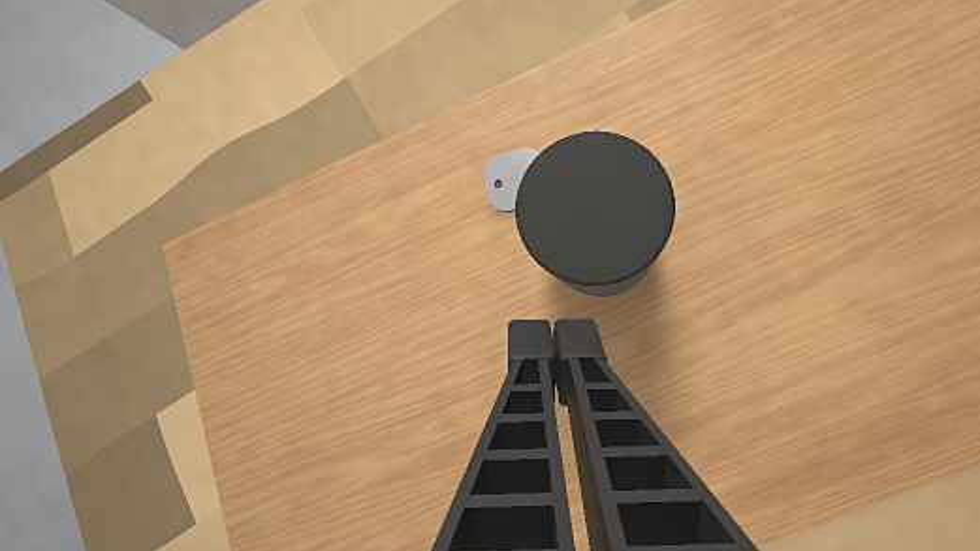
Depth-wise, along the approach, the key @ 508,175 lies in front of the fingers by 12 cm.
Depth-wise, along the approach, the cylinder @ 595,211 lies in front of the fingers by 4 cm.
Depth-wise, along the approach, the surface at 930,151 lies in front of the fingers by 9 cm.
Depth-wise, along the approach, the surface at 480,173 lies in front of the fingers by 13 cm.
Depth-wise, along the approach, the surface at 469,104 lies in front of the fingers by 15 cm.
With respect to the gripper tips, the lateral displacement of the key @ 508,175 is 1 cm left.
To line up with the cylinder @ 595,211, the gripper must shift right.
